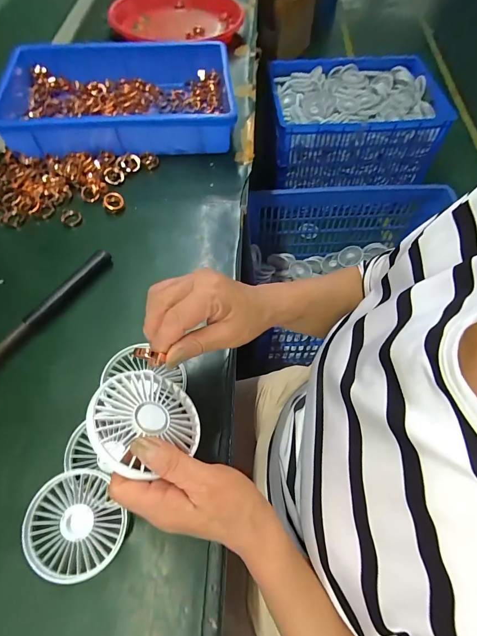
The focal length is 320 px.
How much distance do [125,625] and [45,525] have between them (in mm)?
111

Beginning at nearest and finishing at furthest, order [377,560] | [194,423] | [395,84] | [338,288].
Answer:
[377,560]
[194,423]
[338,288]
[395,84]

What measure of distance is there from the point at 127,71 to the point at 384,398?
0.742 meters

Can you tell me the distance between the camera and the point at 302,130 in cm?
126.9

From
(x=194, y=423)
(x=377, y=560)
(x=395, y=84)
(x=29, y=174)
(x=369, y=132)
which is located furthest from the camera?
(x=395, y=84)

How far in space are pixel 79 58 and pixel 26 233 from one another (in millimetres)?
367

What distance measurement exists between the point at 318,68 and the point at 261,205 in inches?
33.52

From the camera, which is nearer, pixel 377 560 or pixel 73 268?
pixel 377 560

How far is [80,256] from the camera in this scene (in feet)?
1.547

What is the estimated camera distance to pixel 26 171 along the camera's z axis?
0.517 meters

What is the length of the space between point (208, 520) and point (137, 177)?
501 mm

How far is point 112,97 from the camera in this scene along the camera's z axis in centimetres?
61.8

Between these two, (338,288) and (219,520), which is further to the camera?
(338,288)

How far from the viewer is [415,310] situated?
0.776 feet

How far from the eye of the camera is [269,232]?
46.25 inches

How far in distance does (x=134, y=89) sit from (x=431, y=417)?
68.2 centimetres

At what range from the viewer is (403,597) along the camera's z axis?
157mm

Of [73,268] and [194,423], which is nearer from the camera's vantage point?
[194,423]

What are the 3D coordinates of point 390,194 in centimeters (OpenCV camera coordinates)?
(48.8, -38.1, 109.0)

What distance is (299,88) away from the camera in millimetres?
1459

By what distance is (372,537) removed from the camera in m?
0.185

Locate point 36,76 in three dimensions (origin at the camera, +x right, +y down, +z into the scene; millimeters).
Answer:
(-346, -405, 619)

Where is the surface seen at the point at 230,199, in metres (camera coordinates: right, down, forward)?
(-0.011, -0.176, 0.529)
